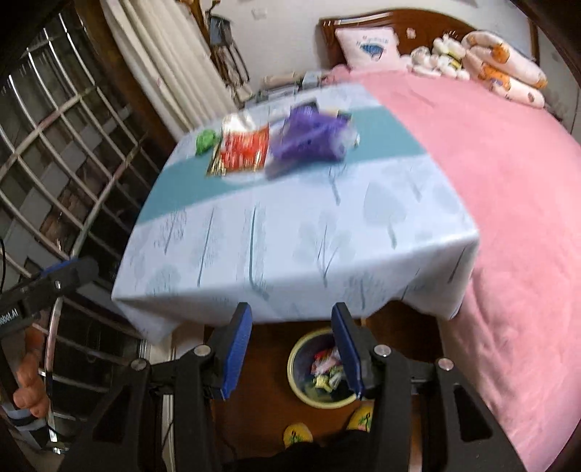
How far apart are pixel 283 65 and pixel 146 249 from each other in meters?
1.531

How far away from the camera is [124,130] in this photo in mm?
632

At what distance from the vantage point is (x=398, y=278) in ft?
0.932

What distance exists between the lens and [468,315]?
321mm

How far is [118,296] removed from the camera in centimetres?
34.5

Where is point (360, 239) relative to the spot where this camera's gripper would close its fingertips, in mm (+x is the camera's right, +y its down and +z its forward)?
(84, -50, 136)

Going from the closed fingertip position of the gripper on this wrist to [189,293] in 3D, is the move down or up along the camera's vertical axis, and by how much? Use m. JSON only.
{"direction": "down", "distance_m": 0.029}

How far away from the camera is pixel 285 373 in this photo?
79.0 cm

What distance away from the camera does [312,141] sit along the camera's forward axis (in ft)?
1.088

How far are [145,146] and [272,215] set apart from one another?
878 mm

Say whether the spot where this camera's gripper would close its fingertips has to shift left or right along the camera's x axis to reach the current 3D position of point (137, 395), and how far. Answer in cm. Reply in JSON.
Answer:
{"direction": "left", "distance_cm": 5.1}

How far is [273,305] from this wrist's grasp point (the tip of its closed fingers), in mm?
217

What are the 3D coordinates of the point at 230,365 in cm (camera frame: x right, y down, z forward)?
(-2.3, 4.4, 7.3)

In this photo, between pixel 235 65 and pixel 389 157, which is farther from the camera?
pixel 235 65

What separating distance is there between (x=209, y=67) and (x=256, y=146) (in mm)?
840

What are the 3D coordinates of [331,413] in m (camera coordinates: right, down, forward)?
(0.150, 0.613, 0.660)

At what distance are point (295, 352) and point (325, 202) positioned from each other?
470 mm

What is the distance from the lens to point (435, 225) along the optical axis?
0.795 feet

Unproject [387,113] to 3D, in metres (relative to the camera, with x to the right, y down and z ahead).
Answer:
(0.225, -0.317, 0.411)

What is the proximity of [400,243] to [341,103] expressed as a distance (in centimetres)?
45.2

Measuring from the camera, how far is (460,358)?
0.330m

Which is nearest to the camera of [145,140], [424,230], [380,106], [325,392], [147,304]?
[424,230]

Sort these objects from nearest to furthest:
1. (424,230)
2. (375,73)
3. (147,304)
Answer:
(424,230), (147,304), (375,73)

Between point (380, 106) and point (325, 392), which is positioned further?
point (325, 392)

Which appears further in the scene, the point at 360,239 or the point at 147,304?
the point at 147,304

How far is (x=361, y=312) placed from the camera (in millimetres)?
382

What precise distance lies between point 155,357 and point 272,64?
180.7 centimetres
